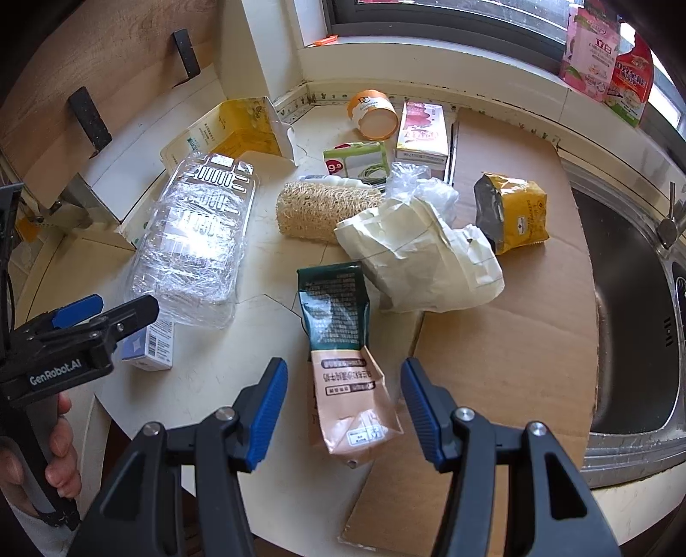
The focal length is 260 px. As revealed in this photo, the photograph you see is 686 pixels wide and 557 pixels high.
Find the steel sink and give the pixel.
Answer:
[634, 300]

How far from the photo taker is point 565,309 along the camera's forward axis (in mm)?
159

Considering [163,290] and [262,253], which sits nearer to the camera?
[163,290]

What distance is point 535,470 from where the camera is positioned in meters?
0.045

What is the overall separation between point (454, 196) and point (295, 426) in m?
0.194

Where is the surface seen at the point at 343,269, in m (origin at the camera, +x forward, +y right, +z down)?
(0.149, 0.000, -0.014)

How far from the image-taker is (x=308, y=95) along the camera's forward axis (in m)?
0.365

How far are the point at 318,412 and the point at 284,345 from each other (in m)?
0.080

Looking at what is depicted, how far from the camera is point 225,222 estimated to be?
208 mm

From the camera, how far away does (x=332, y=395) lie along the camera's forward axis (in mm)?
119

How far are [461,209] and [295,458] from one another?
241 millimetres

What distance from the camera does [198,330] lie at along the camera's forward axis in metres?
0.199

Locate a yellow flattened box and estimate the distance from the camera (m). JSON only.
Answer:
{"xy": [239, 128], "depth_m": 0.282}

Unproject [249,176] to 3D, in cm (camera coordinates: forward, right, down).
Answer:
(24.3, -9.8, -12.3)

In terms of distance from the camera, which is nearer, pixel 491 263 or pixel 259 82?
pixel 491 263

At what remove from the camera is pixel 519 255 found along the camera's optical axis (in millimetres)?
185

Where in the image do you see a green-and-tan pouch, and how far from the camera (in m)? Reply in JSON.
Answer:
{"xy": [343, 350], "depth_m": 0.134}

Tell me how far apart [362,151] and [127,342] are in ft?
0.889

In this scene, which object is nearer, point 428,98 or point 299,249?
point 299,249

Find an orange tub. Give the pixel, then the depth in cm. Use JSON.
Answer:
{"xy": [372, 112], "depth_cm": 25.2}

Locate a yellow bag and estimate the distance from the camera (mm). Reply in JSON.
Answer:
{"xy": [515, 212], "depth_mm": 156}

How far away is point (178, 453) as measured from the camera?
58mm

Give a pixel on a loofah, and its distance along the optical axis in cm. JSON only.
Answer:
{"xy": [325, 210], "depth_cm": 18.2}
